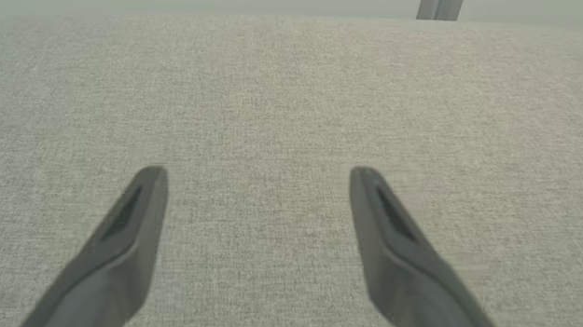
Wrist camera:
1. what's the real distance the surface at (x=452, y=172) to the surface at (x=103, y=37)
Tell me briefly.
Best guess: 11.5 inches.
2. what's the real distance the surface at (x=193, y=303) to the surface at (x=33, y=207)
Tell me briefly.
Best guess: 3.9 inches.
3. what's the real distance the surface at (x=303, y=129) to the surface at (x=277, y=192)
Tell me briefly.
Best guess: 2.3 inches.
4. quick q: the surface at (x=33, y=207) farther from cam than the surface at (x=303, y=129)? (Y/N)
N
5. When you look at this photo, can you tell me which of the two, the surface at (x=3, y=70) or the surface at (x=452, y=172), is positioned farther away from the camera that took it? Tell me briefly.
Farther: the surface at (x=3, y=70)
6. Is the surface at (x=193, y=303) set back farther from the camera than the surface at (x=103, y=37)? (Y/N)
N
7. How far from the camera would you say the surface at (x=277, y=192) is? Tell me briefly.
Approximately 9.2 inches.
